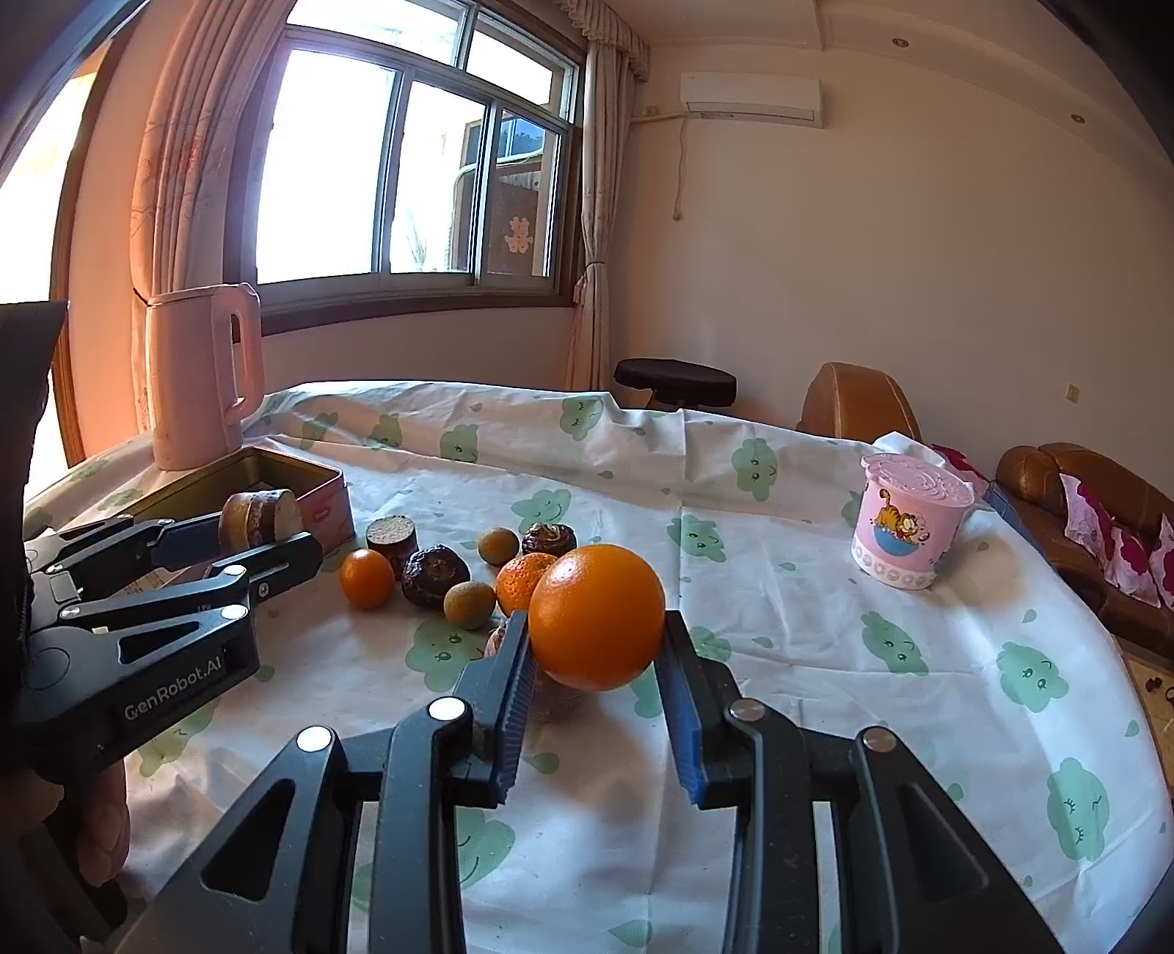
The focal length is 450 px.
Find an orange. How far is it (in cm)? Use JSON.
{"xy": [596, 615], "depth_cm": 10.0}
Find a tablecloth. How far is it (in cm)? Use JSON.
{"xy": [808, 661], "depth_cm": 22.6}
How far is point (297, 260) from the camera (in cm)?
104.3
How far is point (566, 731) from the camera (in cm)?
18.0
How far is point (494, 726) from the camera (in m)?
0.07
